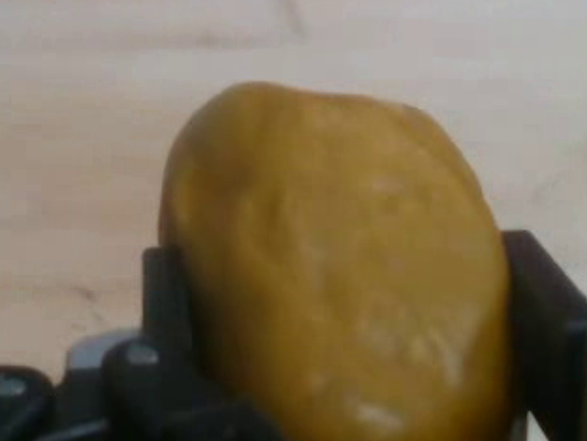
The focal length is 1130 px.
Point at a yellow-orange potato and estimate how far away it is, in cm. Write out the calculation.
Pixel: (341, 272)
Opposite edges: (190, 282), (507, 275)
Apparent size = √((507 − 190)² + (282 − 275)²) = 317 px
Real size ≈ 4.4 cm
Distance = focal length × real size ÷ apparent size = 1130 × 4.4 ÷ 317 = 15.7 cm
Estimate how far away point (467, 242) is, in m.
0.159
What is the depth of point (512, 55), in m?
0.399
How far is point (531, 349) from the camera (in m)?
0.151
